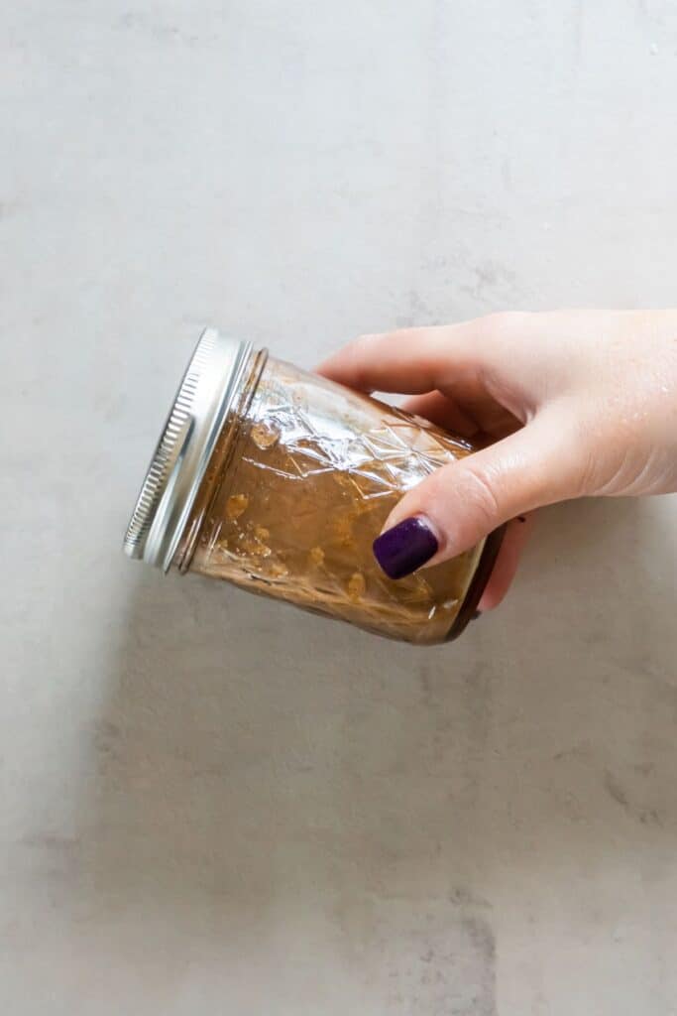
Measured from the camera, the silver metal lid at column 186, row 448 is 36.6 cm away.
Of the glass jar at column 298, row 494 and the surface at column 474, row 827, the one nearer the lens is the glass jar at column 298, row 494.
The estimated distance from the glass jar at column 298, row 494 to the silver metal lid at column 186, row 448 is 3.4 cm.
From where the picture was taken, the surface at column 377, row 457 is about 38.3 cm away.
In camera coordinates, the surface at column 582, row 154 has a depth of 46.1 cm.
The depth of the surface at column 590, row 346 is 39.4 cm.
